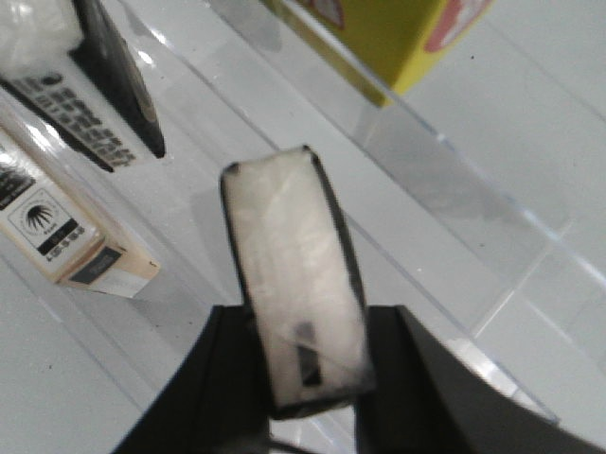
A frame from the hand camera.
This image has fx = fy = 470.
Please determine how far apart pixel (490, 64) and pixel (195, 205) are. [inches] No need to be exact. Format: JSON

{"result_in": 8}

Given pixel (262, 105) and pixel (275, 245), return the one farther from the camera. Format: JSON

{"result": "pixel (262, 105)"}

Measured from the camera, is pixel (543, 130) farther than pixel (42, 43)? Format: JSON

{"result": true}

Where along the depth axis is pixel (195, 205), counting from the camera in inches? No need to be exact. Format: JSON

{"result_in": 10}

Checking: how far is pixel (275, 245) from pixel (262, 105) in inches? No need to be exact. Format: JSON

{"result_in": 8}

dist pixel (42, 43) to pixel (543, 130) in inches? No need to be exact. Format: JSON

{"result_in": 11}

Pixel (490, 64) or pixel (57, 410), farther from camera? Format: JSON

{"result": "pixel (490, 64)"}

